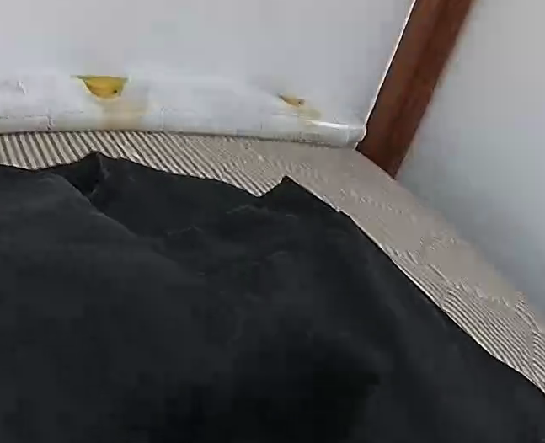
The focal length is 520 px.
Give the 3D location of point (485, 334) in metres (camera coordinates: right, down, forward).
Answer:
(0.170, 0.082, 0.380)

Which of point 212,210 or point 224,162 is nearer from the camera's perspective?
point 212,210

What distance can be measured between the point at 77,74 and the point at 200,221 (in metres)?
0.28

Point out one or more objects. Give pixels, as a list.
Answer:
- black T-shirt (108, 352)

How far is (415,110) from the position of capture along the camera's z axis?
30.14 inches

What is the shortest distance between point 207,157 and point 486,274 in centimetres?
29.1

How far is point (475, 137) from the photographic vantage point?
27.67 inches

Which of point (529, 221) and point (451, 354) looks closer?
point (451, 354)

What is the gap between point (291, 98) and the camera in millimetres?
667

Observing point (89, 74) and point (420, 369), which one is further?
point (89, 74)

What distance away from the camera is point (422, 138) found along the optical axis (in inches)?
30.52

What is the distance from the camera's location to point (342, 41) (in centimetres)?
68.9

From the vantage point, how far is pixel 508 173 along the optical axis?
0.67 metres

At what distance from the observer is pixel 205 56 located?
590mm

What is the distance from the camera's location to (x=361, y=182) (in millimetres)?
569

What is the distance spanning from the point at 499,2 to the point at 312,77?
30.1 cm

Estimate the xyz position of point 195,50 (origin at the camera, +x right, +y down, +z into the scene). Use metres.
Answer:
(-0.085, -0.203, 0.578)

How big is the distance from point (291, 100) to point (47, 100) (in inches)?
12.28
